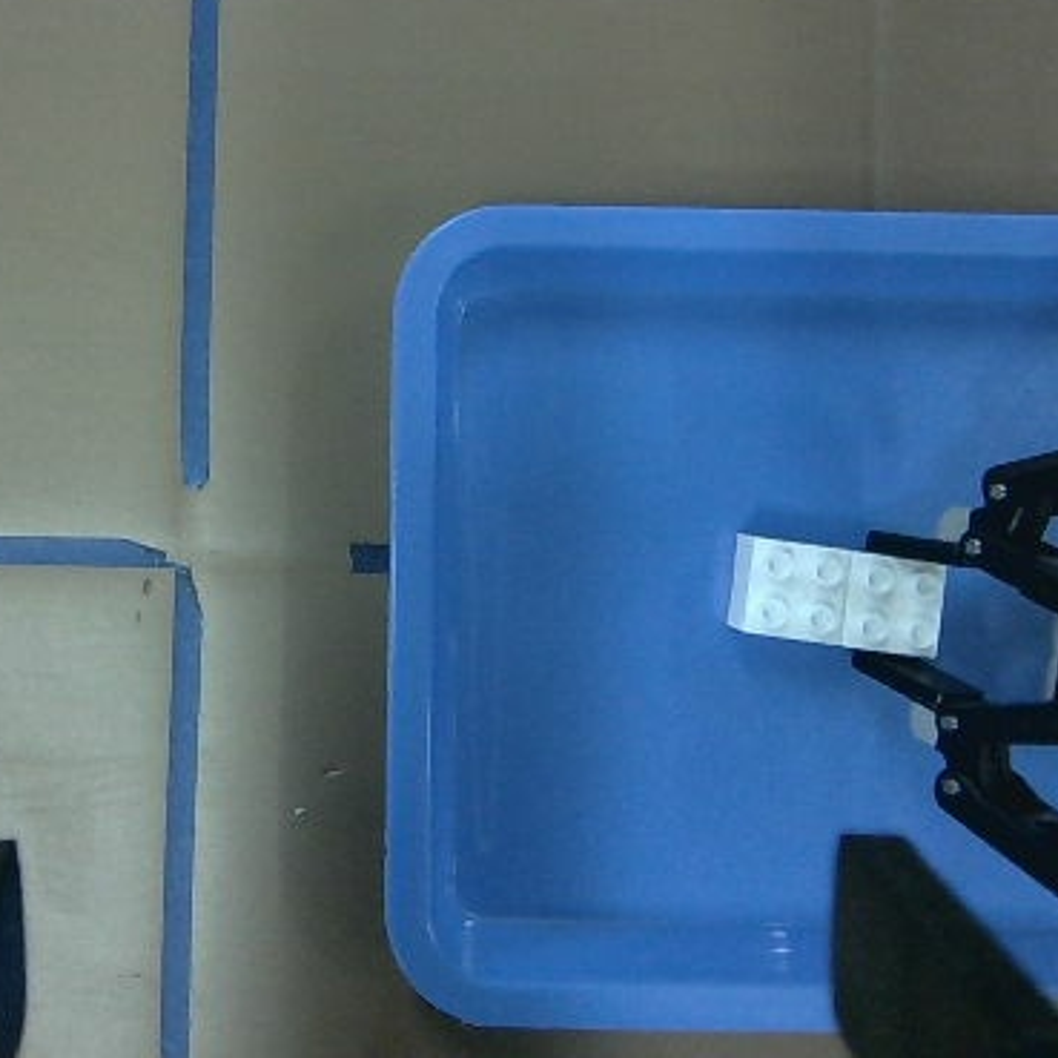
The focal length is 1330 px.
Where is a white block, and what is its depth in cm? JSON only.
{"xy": [798, 592], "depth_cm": 44.4}
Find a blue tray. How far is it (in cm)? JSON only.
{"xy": [626, 778], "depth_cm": 45.9}
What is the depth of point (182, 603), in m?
0.46
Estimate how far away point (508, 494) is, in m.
0.46
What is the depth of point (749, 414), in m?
0.47
